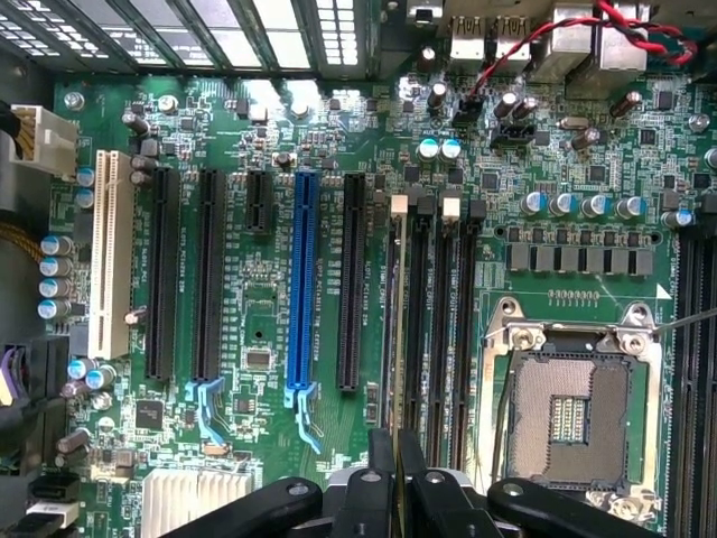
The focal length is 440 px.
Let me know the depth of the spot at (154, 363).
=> 18.8 centimetres.
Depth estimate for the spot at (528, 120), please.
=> 18.8 centimetres.
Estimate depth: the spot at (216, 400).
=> 19.3 centimetres.
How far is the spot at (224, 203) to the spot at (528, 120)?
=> 13.6 centimetres.
